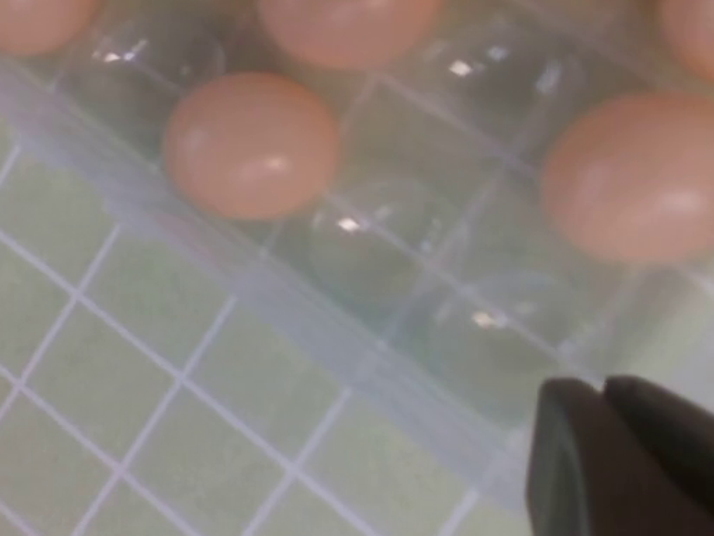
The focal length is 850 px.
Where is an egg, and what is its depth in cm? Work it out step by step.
Pixel: (252, 144)
Edge pixels: (250, 73), (250, 218)
Apparent size = 218 − 73 = 145 px
Physical size ≈ 4.1 cm
Distance from the camera = focal length × physical size ÷ apparent size = 850 × 4.1 ÷ 145 = 24.0 cm
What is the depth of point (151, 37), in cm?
29.3
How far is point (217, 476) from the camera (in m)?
0.29
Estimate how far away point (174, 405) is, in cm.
29.8
